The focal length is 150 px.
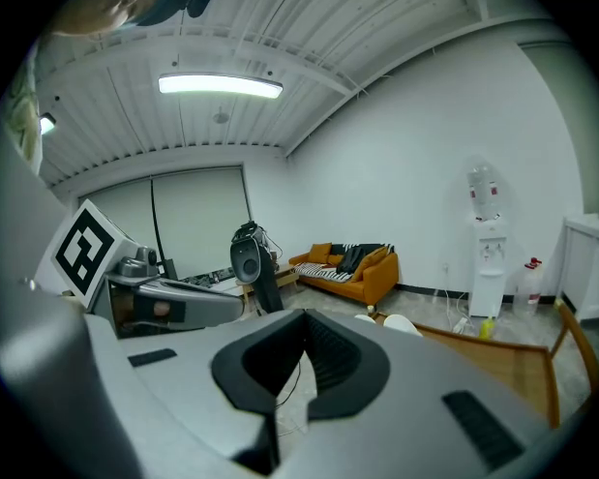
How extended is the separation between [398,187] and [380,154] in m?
0.471

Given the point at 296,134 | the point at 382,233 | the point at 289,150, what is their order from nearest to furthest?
the point at 382,233 < the point at 296,134 < the point at 289,150

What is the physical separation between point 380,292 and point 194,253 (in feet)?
9.854

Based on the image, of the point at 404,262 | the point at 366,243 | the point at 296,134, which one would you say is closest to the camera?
the point at 404,262

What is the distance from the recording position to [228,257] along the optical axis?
8.828ft

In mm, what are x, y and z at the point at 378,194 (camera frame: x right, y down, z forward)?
(1015, -576, 1681)

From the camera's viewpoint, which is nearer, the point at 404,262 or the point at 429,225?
the point at 429,225

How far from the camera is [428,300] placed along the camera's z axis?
124.7 centimetres

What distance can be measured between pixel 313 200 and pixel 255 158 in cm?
149.6

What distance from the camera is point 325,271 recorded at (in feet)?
6.693

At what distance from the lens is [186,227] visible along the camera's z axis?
2292mm

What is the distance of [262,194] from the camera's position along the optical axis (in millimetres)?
2829

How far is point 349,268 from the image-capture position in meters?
1.767

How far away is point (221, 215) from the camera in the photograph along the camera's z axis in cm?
262.6

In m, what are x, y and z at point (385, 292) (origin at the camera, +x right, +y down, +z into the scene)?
(0.995, 0.620, 1.475)

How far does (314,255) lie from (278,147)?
8.303 feet

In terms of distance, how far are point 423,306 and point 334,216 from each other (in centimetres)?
183.1

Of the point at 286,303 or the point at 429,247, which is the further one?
the point at 286,303

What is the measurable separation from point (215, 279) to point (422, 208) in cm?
339.0

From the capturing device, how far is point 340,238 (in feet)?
8.022

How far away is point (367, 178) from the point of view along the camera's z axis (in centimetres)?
175.4

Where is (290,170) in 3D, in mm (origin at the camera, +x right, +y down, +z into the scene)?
(-209, -1585, 3175)

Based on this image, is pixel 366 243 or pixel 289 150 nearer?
pixel 366 243
